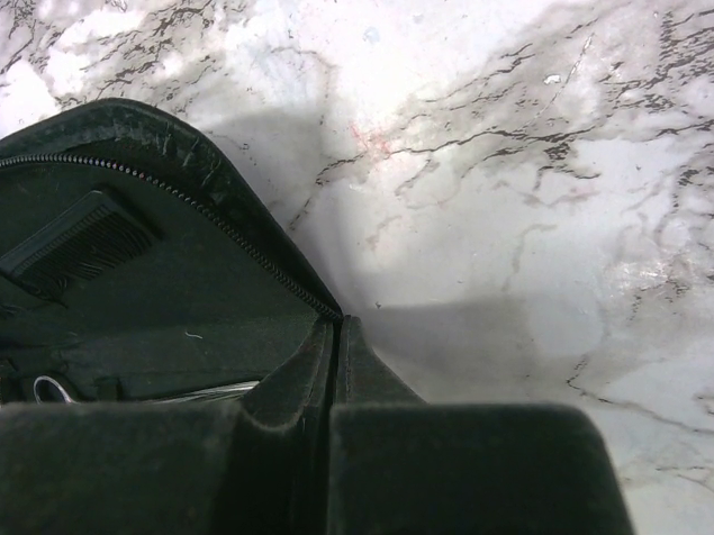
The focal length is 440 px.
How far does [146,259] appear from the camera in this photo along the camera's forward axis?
0.494 ft

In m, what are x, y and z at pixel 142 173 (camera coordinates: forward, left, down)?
(0.121, 0.059, -0.026)

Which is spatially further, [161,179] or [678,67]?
[161,179]

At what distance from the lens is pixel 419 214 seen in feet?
0.437

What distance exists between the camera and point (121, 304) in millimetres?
175

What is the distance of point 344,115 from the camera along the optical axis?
0.135 m

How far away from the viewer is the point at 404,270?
140mm

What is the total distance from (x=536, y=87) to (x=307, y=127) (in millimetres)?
68

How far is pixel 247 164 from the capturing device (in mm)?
154

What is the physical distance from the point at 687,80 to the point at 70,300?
0.215 meters

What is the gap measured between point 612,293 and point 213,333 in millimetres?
139

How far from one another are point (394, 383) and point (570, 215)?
0.068 metres

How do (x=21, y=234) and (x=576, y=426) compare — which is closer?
(x=576, y=426)

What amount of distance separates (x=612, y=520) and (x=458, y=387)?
11.7cm

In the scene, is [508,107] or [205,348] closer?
[508,107]

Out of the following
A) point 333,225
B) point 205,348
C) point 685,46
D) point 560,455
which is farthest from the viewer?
point 205,348

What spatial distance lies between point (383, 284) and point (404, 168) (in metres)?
0.038

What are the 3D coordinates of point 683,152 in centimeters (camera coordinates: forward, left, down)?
(10.4, -7.8, -2.7)

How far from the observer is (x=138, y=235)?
141mm

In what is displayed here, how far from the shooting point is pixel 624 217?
11.2 centimetres

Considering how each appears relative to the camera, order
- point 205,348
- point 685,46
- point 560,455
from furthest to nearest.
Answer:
point 205,348 → point 685,46 → point 560,455

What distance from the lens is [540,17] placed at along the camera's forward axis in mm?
109

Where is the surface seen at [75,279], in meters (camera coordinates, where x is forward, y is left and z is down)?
(0.165, 0.106, 0.004)
